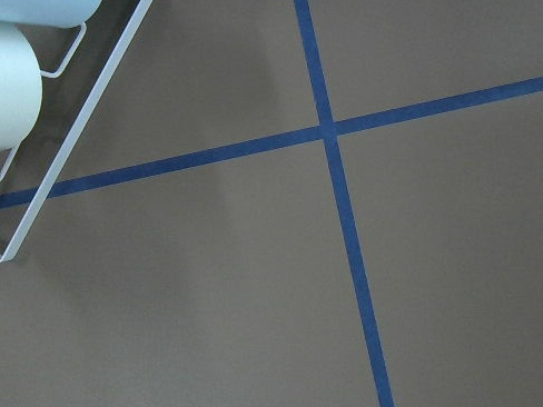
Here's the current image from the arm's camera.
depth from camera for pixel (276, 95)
Maybe 14.4in.
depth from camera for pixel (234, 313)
Maybe 14.7in.
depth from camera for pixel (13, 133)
Maybe 11.4in.
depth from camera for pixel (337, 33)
Maybe 14.2in.
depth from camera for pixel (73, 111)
Maybe 14.9in.
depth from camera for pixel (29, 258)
Maybe 15.3in.
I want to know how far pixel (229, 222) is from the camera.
About 14.7in.
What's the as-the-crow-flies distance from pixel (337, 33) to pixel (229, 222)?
Roughly 6.1in.
